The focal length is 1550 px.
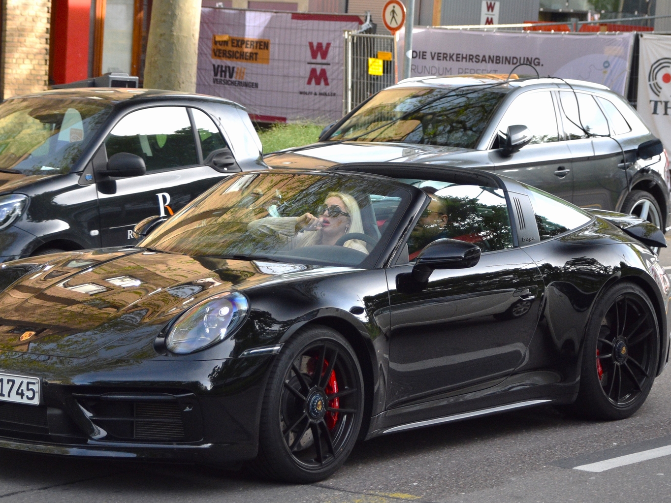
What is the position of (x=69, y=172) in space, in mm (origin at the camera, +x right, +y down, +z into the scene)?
(-1870, -554, 10816)

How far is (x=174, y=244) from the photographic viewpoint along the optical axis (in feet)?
24.6

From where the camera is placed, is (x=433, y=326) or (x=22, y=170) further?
(x=22, y=170)

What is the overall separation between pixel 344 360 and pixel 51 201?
4.32 metres

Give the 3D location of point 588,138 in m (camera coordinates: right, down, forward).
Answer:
(2.34, -1.05, 14.48)

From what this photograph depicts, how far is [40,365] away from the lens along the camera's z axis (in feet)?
20.6

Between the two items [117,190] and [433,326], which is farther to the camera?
[117,190]

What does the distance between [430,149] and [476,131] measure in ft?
1.78

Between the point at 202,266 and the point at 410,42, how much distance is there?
35.2 ft

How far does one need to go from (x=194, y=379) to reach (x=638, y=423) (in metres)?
3.06

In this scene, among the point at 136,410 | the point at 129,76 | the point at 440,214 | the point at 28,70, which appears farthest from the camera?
the point at 28,70

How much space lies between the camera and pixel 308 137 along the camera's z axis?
66.7ft

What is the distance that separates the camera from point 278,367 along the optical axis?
6423mm

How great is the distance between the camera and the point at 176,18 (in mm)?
16067

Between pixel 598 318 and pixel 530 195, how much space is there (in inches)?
29.1

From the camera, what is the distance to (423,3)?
32576mm

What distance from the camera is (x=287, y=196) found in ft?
25.0

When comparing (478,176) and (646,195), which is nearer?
(478,176)

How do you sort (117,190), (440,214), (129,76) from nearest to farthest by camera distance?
(440,214)
(117,190)
(129,76)

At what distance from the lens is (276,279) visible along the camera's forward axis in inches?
265

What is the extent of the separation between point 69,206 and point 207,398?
467cm

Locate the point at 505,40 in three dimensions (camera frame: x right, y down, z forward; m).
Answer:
(2.45, -3.03, 22.50)

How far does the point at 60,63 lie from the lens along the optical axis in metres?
25.5
